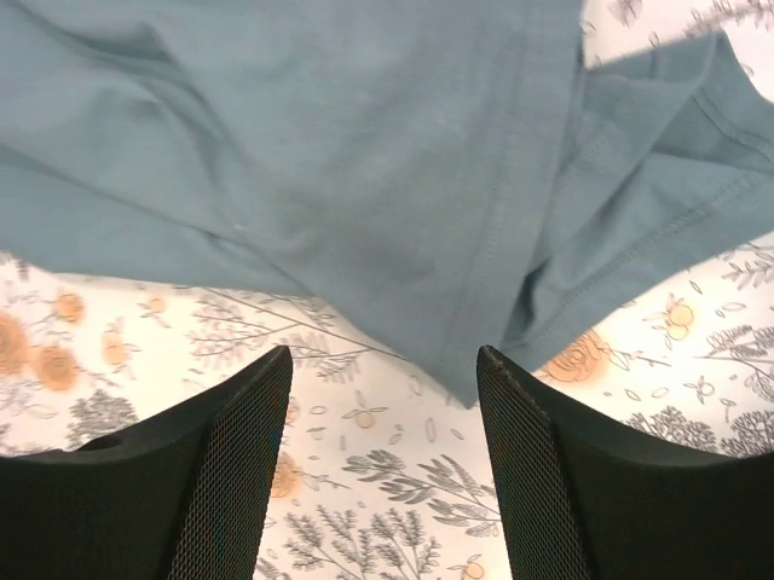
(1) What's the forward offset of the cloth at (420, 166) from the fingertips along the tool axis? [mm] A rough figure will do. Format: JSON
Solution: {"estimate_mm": 83}
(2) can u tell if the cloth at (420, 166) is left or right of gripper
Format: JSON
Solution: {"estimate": "right"}
